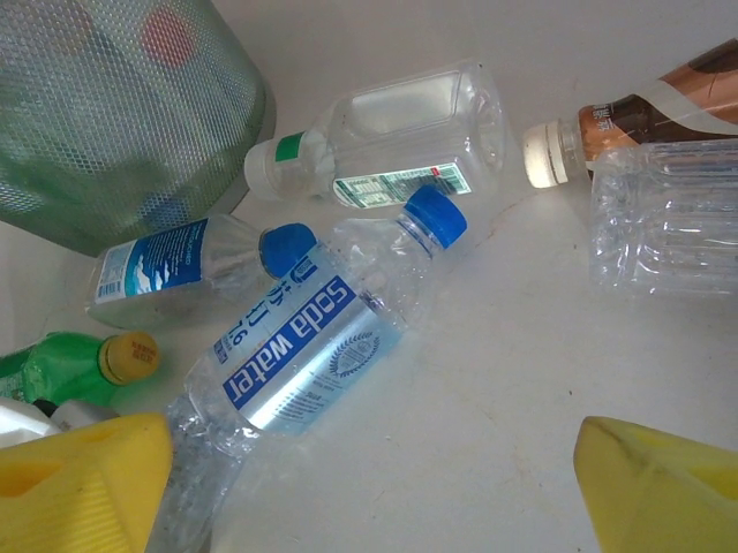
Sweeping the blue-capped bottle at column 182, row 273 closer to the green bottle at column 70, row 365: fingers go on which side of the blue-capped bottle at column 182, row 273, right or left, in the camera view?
Right

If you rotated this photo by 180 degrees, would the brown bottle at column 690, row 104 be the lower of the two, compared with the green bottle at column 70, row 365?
Yes

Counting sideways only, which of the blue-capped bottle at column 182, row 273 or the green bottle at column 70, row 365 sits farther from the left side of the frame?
The blue-capped bottle

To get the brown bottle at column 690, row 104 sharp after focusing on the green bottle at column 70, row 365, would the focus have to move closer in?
Yes

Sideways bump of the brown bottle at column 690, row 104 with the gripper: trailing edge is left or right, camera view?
Left

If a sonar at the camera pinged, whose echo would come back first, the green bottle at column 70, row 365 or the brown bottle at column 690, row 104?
The brown bottle

